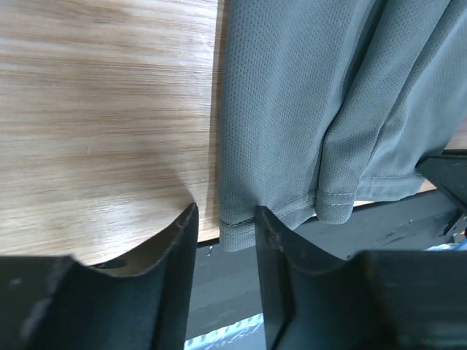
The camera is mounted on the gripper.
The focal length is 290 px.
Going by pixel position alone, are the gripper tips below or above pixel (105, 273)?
above
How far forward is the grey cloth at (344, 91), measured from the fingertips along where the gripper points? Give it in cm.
4 cm
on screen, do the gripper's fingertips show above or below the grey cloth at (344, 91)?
below
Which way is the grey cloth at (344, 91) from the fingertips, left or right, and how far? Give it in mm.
58 mm right
